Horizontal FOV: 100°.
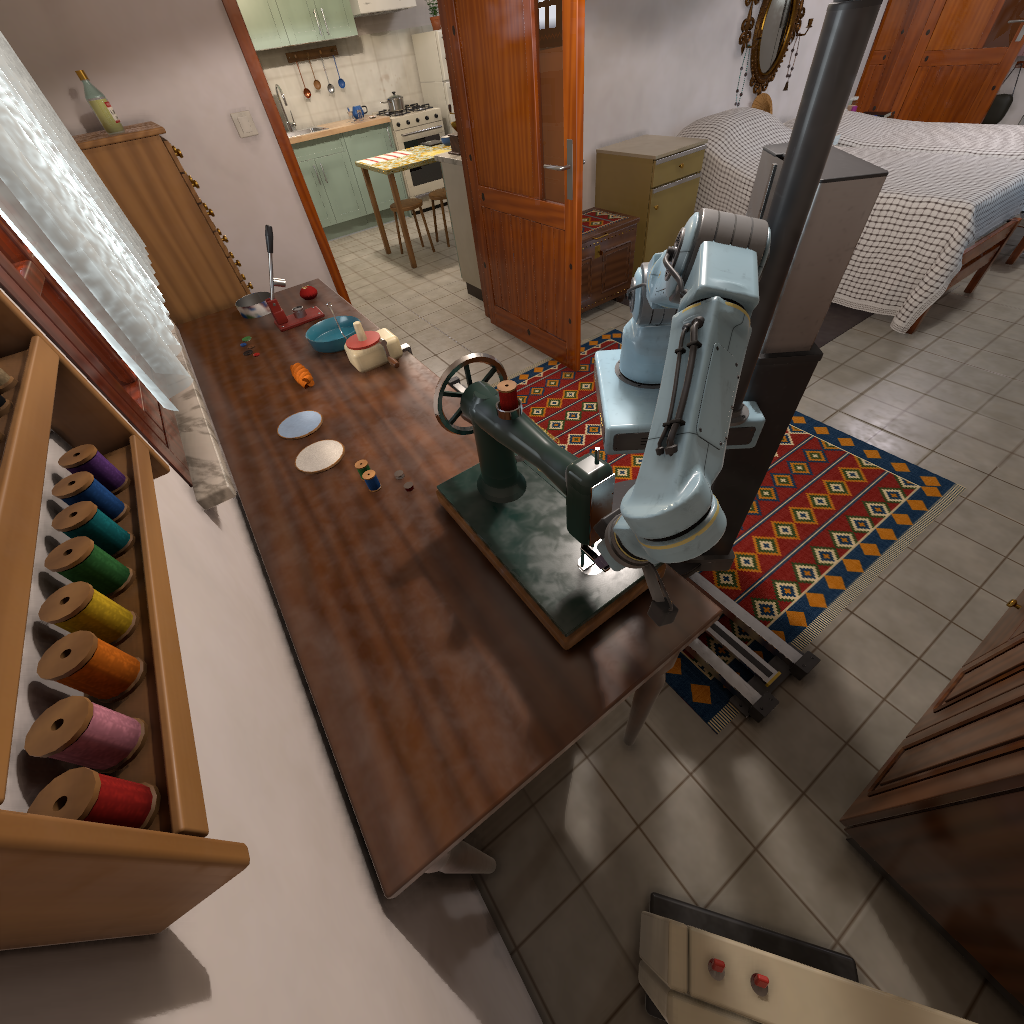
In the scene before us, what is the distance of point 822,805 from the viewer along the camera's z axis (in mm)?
1109

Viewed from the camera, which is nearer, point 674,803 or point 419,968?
point 419,968

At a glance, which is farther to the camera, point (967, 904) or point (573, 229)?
point (573, 229)

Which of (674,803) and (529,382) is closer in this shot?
(674,803)

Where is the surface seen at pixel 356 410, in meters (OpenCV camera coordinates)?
(-0.427, -0.279, 1.179)

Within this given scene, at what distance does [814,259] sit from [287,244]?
2.391 metres

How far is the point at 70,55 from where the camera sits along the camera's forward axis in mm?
1516

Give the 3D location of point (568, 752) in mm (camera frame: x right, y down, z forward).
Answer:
(165, 701, 1251)

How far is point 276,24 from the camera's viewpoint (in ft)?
12.753

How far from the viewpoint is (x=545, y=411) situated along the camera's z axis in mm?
2340

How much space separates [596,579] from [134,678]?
22.15 inches

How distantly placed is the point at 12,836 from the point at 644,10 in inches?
156.18

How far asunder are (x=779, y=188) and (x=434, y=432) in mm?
783

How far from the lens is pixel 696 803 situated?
1.140 m

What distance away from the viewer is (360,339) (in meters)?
1.274

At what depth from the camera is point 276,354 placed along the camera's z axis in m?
1.458

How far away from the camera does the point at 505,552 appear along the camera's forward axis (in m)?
0.746

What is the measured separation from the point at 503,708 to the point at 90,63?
2.600 m

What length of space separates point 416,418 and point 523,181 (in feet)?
5.793

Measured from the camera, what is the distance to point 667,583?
0.728m

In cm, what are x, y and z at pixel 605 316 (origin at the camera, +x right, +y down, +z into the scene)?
(65.3, -136.5, 299.5)

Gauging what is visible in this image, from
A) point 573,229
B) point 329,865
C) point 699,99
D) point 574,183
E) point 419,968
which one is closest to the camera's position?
point 329,865

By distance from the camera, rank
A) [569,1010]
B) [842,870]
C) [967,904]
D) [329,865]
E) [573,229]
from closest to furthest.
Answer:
[329,865], [967,904], [569,1010], [842,870], [573,229]
